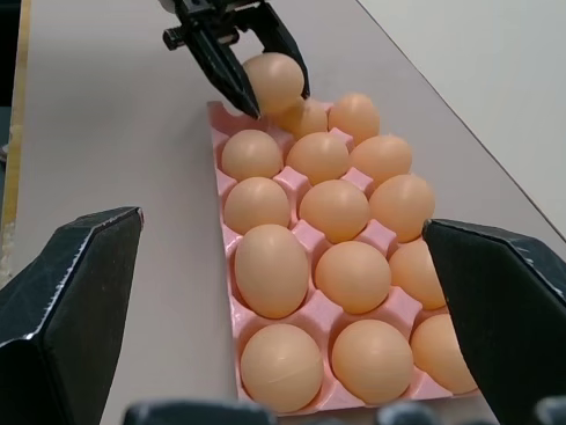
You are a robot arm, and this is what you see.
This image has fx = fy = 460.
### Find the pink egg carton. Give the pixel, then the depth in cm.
(318, 317), 23.4 cm

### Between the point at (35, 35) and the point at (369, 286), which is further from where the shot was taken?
the point at (35, 35)

